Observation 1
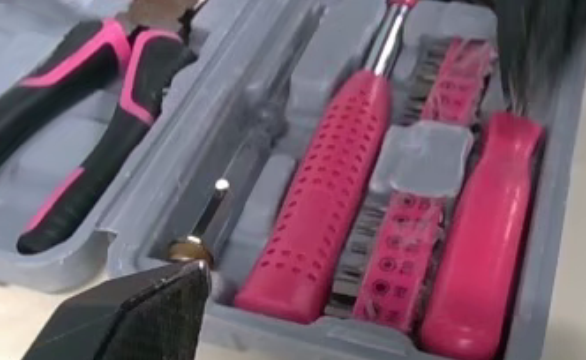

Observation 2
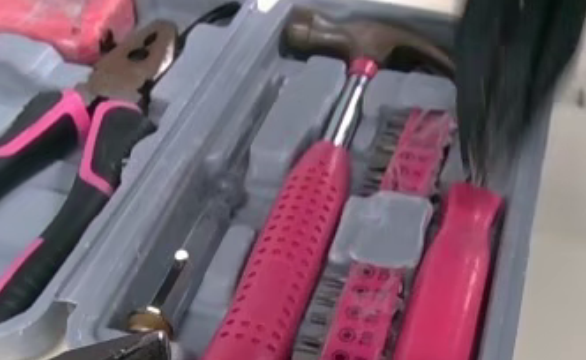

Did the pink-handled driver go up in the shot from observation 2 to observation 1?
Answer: yes
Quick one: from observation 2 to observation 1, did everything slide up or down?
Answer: up
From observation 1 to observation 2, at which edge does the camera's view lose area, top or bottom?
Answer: bottom
